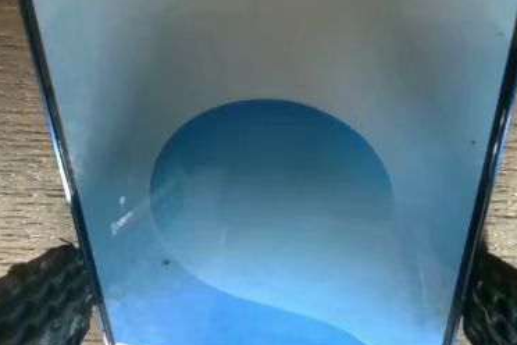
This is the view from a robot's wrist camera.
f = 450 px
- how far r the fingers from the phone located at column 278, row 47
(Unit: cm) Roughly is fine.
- 5 cm.
